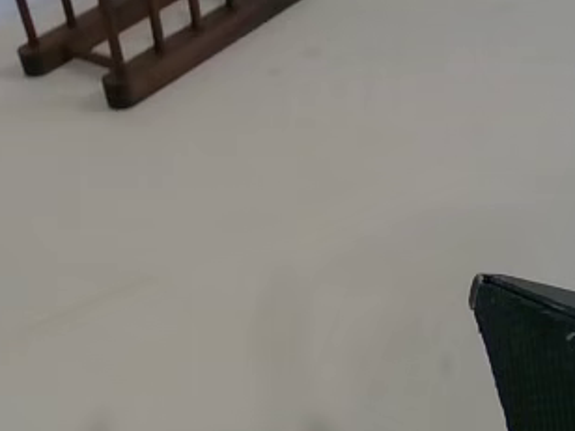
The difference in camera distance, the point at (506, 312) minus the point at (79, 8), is -492 mm.
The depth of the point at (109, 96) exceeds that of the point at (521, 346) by 366 mm.
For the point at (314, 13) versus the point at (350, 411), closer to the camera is the point at (350, 411).
